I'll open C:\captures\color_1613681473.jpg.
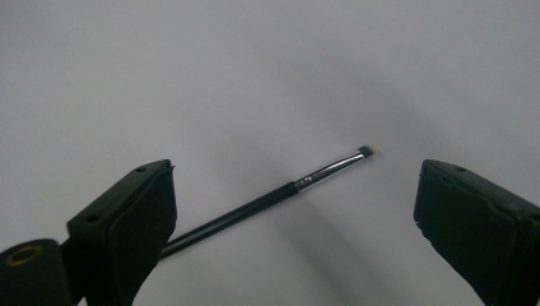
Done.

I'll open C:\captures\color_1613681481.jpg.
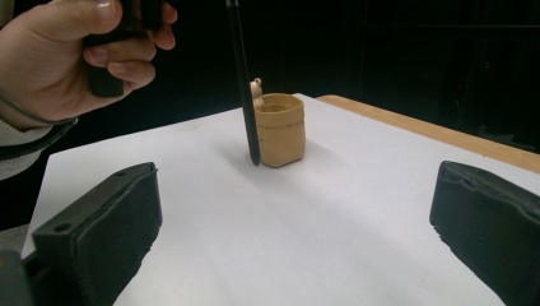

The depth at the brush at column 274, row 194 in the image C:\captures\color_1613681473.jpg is 16.0 cm.
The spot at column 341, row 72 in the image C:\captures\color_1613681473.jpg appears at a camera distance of 17.1 cm.
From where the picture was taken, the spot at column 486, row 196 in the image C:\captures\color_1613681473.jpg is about 6.6 cm away.
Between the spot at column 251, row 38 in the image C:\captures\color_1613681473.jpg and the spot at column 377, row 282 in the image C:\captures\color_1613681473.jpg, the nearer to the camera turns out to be the spot at column 377, row 282 in the image C:\captures\color_1613681473.jpg.
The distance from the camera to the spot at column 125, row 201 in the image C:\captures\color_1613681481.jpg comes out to 7.0 cm.
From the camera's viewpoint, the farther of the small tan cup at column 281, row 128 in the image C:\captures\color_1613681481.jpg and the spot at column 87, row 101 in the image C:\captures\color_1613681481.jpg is the small tan cup at column 281, row 128 in the image C:\captures\color_1613681481.jpg.
